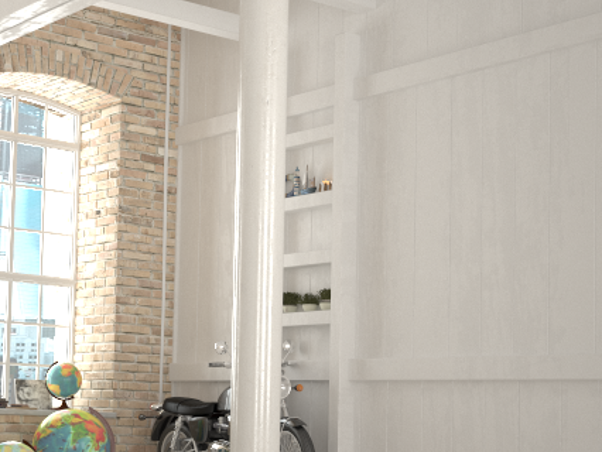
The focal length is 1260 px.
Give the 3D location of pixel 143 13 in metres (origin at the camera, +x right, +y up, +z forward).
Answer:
(-1.28, 1.74, 10.40)

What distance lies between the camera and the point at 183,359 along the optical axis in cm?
1171

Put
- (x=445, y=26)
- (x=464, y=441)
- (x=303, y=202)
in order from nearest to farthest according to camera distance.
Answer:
(x=464, y=441)
(x=445, y=26)
(x=303, y=202)

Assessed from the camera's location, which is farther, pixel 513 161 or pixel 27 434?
pixel 27 434

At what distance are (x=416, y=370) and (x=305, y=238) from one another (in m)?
1.67

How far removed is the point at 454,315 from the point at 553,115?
156 cm

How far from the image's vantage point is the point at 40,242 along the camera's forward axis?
38.3ft

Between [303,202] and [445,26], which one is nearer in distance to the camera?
[445,26]

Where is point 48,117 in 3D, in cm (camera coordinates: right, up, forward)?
(-237, 104, 1189)

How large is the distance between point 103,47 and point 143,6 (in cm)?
135

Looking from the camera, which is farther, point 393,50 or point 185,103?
point 185,103

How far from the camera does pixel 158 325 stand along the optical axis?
11.7 metres

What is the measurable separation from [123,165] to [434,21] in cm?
315

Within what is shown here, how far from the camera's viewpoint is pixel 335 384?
33.1ft

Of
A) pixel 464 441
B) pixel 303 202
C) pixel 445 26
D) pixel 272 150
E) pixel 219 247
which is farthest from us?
pixel 219 247

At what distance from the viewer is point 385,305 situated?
10.0 metres

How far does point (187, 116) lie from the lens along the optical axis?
1207 centimetres

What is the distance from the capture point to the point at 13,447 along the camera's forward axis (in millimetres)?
8915

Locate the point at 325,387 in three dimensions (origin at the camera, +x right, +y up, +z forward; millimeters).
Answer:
(196, -1308, 10377)

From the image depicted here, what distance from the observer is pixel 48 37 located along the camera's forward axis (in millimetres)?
11149

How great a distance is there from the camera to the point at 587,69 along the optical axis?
9056 mm

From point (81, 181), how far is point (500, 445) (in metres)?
4.89

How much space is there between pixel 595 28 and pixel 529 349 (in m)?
2.16
